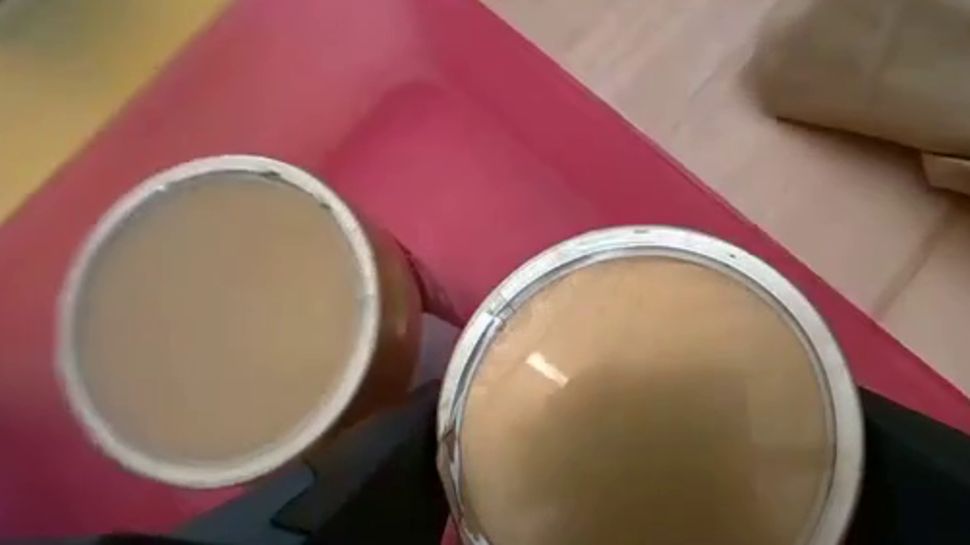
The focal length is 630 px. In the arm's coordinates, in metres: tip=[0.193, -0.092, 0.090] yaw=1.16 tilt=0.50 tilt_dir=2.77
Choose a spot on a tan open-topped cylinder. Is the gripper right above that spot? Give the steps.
Tan open-topped cylinder: at (652, 412)
Spot straight below the gripper: (623, 409)
Offset right in the picture ≈ 0.002 m
Offset up in the picture ≈ 0.000 m
Picture right, in the arm's axes = (cos(yaw), sin(yaw)) = (cos(1.16), sin(1.16)) = (0.399, 0.917)
Picture up, in the arm's axes = (-sin(yaw), cos(yaw)) = (-0.917, 0.399)
Move = offset right × picture right + offset up × picture up = 0.002 × (0.399, 0.917) + 0.000 × (-0.917, 0.399) = (0.001, 0.002) m
Target = tip + move = (0.193, -0.092) + (0.001, 0.002) = (0.194, -0.090) m
Length of the move = √(0.001² + 0.002²) = 0.002 m
Lined up (within 0.02 m)? 0.002 < 0.02, so yes
